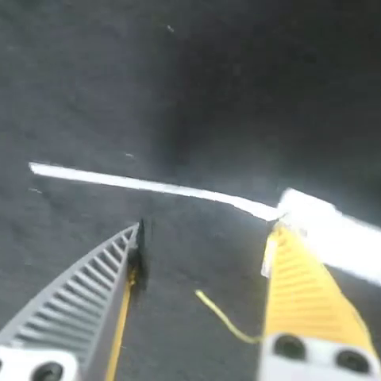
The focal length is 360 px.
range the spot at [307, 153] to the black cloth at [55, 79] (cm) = 9.6
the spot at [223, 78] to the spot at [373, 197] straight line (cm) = 6.9
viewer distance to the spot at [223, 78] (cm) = 12.5
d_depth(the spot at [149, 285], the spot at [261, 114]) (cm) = 4.0
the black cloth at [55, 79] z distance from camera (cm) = 13.3
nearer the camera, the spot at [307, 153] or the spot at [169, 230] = spot at [307, 153]
